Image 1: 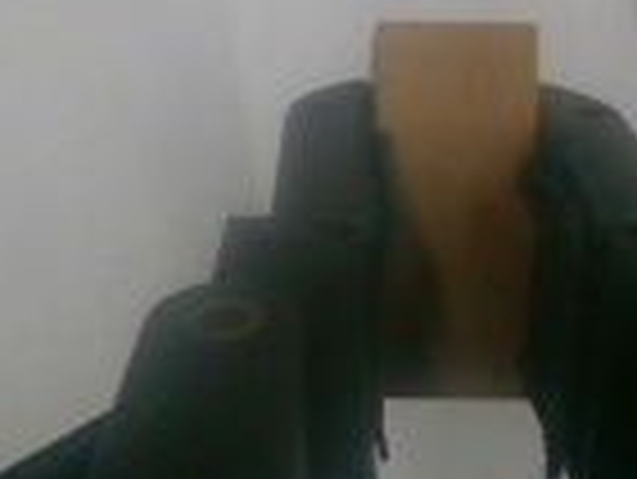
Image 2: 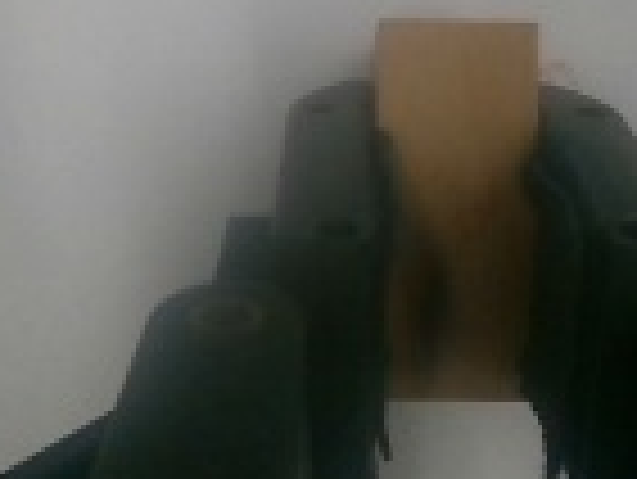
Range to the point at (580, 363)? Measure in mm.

77 mm

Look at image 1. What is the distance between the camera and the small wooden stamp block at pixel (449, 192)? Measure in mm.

95 mm

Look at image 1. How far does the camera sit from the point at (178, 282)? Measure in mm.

158 mm

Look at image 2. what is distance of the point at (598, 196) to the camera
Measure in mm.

78 mm

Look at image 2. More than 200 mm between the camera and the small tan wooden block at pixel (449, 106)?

no

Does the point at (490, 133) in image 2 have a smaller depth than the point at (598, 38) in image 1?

yes

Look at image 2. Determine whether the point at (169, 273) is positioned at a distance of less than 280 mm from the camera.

yes

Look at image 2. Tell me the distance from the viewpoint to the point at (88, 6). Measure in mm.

111 mm

